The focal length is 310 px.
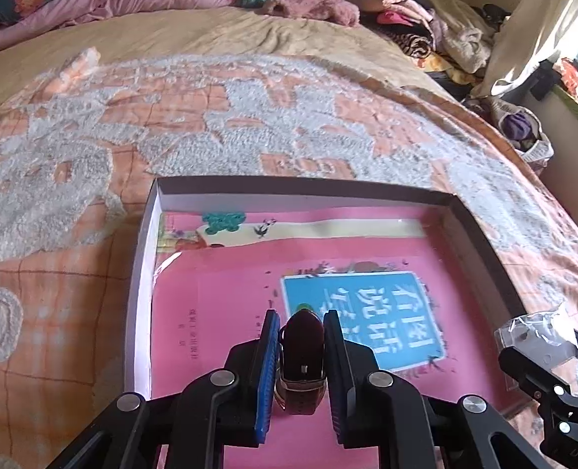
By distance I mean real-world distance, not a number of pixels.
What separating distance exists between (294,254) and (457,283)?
161mm

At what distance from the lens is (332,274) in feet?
0.779

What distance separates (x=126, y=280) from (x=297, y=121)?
30.4cm

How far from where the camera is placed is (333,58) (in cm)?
68.7

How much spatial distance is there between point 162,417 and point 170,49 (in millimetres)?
708

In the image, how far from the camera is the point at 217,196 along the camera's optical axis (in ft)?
0.822

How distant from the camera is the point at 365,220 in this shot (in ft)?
0.948

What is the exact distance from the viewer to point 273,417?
6.34 inches

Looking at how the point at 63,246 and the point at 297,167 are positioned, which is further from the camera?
the point at 297,167

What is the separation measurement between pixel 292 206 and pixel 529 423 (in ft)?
1.007

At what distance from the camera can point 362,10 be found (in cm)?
127.8

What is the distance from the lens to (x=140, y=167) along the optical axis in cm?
27.4

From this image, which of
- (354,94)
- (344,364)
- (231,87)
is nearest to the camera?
(344,364)

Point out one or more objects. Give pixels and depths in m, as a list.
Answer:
- wristwatch (301,368): 0.094 m
- box (141,279): 0.180 m

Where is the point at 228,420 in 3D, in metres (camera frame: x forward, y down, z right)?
(0.061, 0.043, -0.014)

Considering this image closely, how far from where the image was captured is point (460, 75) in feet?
4.308

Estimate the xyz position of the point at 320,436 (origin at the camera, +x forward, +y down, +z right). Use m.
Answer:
(0.157, 0.123, 0.018)

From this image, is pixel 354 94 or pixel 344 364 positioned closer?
pixel 344 364
